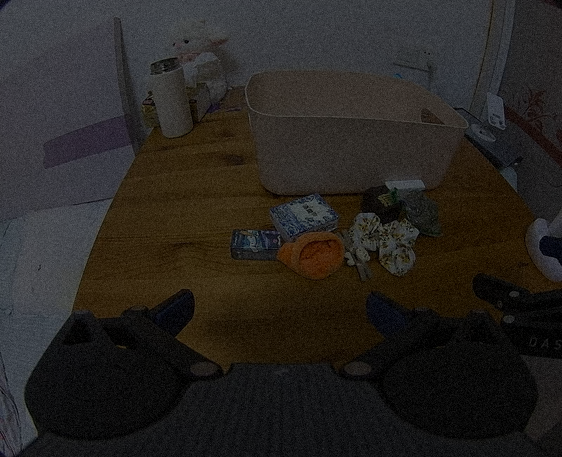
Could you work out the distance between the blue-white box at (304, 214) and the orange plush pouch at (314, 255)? 4.8 cm.
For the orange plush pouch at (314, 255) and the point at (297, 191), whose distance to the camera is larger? The point at (297, 191).
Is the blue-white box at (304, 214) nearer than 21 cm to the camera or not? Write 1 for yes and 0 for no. 0
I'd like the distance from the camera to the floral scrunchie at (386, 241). 25.1 cm.
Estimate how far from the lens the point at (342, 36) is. 56.8 cm.
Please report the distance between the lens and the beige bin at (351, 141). 25.9 cm.
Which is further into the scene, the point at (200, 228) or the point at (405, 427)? The point at (200, 228).
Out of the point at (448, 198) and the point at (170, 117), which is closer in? The point at (448, 198).
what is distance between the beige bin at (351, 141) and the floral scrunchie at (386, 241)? 11.0 cm.
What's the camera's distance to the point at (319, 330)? 21.4 cm.
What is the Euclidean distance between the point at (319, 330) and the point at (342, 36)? 72.6 cm.
